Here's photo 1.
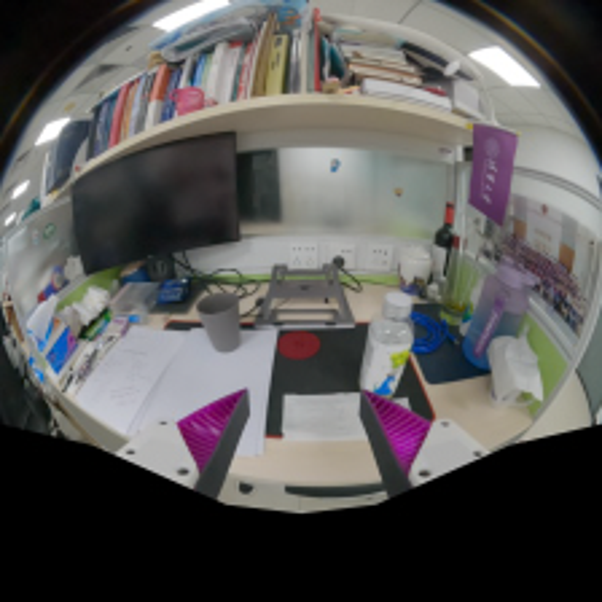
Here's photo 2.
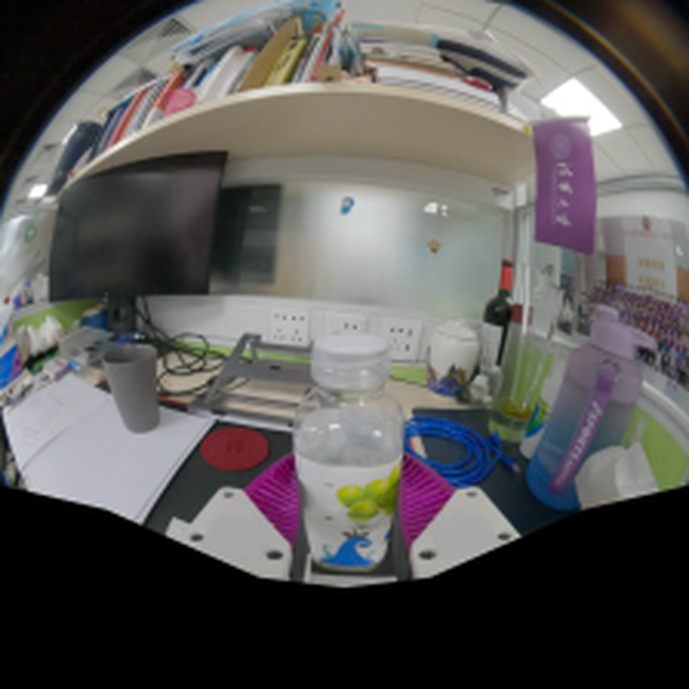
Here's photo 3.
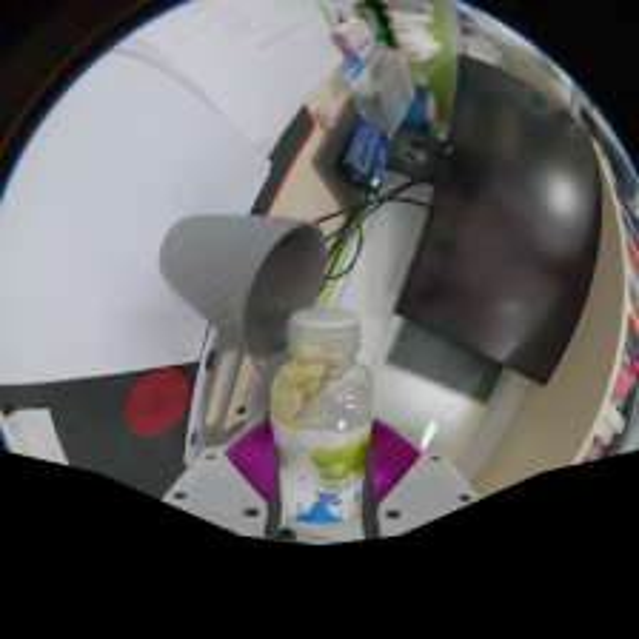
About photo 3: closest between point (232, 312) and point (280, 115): point (232, 312)
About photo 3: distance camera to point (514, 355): 298 mm
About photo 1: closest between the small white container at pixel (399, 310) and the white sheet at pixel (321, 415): the small white container
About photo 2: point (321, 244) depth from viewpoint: 537 mm
